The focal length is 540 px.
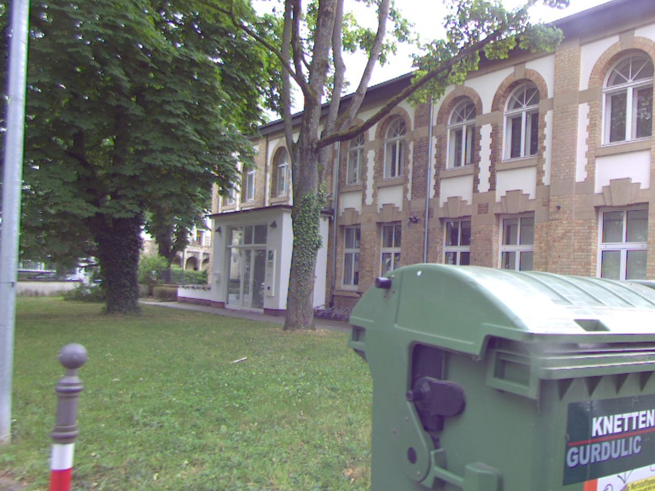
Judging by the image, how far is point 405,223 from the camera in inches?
683

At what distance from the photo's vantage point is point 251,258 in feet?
70.2

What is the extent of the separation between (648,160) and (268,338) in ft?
29.0

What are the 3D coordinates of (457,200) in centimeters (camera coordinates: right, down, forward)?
(378, -126, 1551)

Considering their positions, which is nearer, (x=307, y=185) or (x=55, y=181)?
(x=307, y=185)

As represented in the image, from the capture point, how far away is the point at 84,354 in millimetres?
7533

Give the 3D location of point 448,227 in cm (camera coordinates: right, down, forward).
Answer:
(386, -56, 1700)

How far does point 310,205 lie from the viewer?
11909mm

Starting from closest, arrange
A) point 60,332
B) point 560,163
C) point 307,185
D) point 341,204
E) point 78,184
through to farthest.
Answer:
point 60,332, point 307,185, point 560,163, point 78,184, point 341,204

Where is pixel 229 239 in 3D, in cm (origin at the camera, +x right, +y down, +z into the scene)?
(-395, -19, 2326)

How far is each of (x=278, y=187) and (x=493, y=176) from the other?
39.0 feet

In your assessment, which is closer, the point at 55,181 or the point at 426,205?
the point at 55,181

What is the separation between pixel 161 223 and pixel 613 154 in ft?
57.5

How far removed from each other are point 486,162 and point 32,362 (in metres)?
11.8

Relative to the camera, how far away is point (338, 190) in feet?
66.9

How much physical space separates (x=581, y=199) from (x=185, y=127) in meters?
9.72

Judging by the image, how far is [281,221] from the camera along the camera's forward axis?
19.6 meters

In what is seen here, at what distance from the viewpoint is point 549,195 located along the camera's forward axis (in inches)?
514

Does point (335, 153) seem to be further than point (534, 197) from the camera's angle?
Yes

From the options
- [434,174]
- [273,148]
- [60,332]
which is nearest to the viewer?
[60,332]

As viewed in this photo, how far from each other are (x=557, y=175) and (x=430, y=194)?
4.38 m

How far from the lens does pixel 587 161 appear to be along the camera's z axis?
1237cm

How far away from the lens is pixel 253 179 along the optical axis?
84.4 feet
